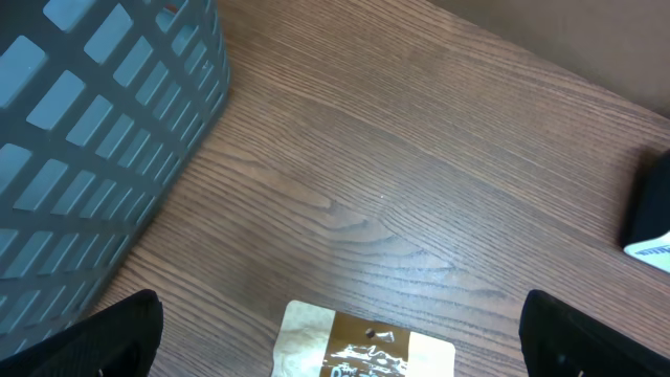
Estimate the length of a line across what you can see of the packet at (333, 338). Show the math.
True size ≈ 14.1 cm
Endpoints: (277, 338), (436, 338)
Size in pixels = 436 - 277 = 159 px
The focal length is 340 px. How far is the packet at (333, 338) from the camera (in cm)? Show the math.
Depth = focal length · true size / size in pixels = 340 · 14.1 / 159 = 30.2 cm
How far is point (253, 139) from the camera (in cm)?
33.8
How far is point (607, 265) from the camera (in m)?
0.331
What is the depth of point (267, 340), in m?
0.300
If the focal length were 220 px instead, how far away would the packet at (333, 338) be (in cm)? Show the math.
Depth = focal length · true size / size in pixels = 220 · 14.1 / 159 = 19.5 cm
